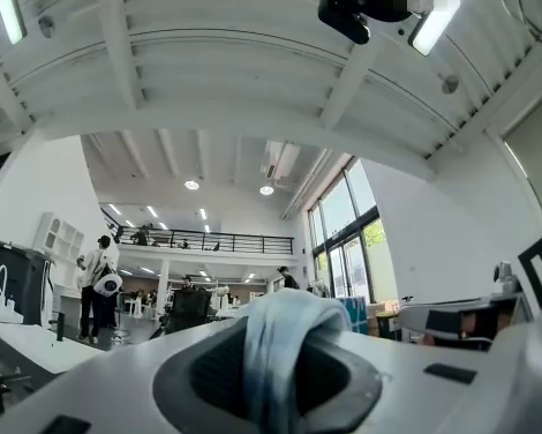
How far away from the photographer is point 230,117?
1.494 meters

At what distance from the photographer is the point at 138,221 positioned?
7027mm

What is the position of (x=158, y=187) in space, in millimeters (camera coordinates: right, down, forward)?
(-4996, -1394, 6942)

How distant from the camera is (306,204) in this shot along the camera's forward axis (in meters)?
7.118

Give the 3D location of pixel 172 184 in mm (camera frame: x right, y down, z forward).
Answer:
(-4408, -1544, 7168)

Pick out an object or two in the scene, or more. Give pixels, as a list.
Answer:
- pale blue-white garment (286,369)

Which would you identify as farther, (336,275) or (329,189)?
(329,189)

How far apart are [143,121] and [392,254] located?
13.709ft

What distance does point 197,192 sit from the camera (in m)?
7.367

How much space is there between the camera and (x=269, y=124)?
5.190ft

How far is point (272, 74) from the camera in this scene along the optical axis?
137.0cm

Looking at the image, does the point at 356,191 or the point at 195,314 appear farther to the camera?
the point at 356,191

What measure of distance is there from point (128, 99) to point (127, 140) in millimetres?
5747

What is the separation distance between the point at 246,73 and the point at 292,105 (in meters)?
0.558

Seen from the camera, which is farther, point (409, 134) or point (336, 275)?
point (336, 275)

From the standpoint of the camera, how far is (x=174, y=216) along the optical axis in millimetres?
7193

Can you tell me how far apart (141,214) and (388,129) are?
9.081 metres

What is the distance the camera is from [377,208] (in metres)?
3.410
